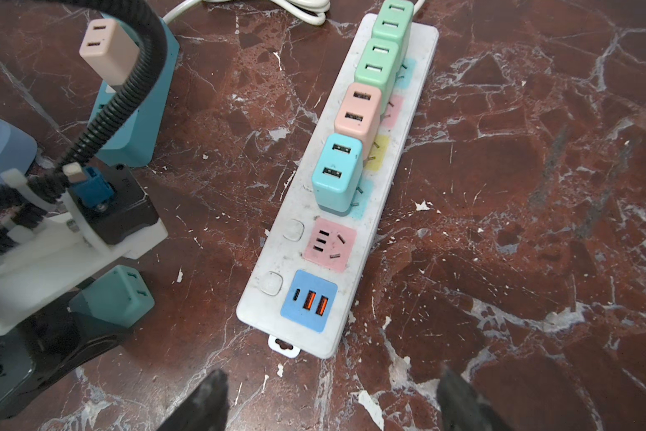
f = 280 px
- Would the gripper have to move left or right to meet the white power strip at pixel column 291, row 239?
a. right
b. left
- b. left
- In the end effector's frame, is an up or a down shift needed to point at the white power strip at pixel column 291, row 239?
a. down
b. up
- a. down
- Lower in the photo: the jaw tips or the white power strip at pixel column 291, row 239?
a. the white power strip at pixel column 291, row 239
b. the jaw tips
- b. the jaw tips
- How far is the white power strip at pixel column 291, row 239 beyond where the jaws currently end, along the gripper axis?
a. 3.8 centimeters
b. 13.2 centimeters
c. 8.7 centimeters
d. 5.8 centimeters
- b. 13.2 centimeters
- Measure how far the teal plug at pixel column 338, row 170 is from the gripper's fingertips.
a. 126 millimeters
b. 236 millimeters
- a. 126 millimeters
